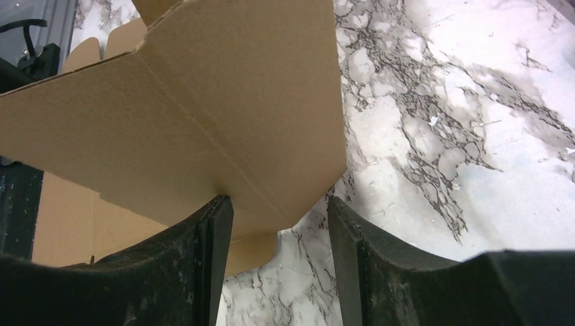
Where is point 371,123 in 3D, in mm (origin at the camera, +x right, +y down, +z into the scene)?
(68, -34, 243)

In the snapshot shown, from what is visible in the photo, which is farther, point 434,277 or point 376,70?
point 376,70

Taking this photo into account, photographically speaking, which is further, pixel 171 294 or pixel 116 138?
pixel 116 138

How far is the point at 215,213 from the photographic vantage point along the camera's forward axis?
0.117 meters

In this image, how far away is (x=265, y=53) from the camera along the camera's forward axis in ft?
0.329

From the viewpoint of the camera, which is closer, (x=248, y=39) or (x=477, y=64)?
(x=248, y=39)

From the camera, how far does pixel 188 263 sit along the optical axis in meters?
0.085

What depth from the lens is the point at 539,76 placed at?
218 mm

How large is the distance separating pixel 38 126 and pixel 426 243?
0.212m

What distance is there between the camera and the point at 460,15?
10.18 inches

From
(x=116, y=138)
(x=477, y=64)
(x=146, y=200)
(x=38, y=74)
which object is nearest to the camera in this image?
(x=116, y=138)

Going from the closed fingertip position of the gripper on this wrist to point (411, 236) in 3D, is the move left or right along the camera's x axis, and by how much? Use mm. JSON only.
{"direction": "right", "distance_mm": 89}

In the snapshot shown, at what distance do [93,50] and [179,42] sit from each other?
0.412 meters

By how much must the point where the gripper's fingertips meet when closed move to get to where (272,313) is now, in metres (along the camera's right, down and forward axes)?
(-0.007, 0.087, 0.060)

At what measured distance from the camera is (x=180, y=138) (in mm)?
106

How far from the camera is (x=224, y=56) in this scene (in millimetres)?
90

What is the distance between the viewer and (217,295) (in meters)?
0.117

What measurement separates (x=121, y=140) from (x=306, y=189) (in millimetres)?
120

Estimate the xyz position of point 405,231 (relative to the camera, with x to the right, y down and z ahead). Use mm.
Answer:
(81, 47, 204)

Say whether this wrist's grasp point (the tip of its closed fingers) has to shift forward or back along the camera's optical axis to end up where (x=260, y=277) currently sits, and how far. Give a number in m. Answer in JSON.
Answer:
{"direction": "forward", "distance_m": 0.072}

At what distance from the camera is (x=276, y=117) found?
4.96 inches

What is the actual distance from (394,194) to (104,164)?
182 mm

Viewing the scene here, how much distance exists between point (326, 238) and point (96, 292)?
0.184 m

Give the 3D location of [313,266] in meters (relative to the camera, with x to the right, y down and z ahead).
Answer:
(0.018, 0.074, 0.213)

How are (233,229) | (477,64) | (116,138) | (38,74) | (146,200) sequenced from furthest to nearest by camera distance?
(38,74) > (477,64) > (233,229) > (146,200) > (116,138)

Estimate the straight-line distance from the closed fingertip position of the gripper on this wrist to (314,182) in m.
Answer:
0.054

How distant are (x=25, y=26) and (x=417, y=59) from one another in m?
0.563
